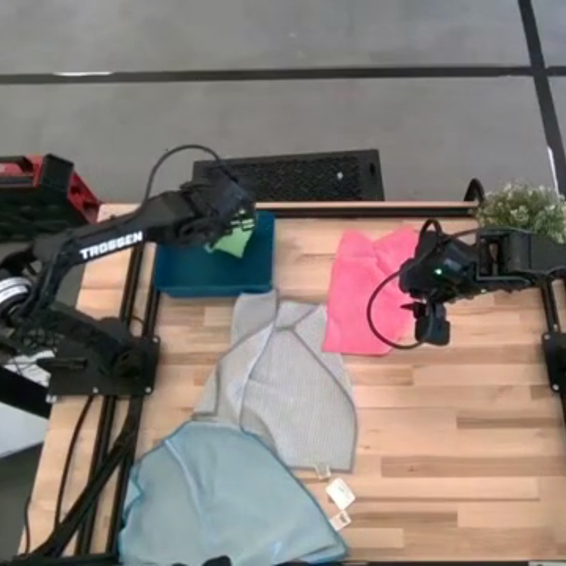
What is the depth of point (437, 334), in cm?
80.0
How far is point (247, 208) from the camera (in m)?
0.941
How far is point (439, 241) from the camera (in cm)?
69.7
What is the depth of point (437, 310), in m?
0.817
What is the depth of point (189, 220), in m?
0.776
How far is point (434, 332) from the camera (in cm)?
79.7
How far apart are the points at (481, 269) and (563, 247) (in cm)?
11.2
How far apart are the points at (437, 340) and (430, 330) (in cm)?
2.4
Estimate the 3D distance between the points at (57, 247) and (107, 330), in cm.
25.1
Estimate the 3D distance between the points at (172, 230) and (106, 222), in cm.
9.2
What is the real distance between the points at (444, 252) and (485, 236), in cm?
7.7
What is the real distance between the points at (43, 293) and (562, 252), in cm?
70.0
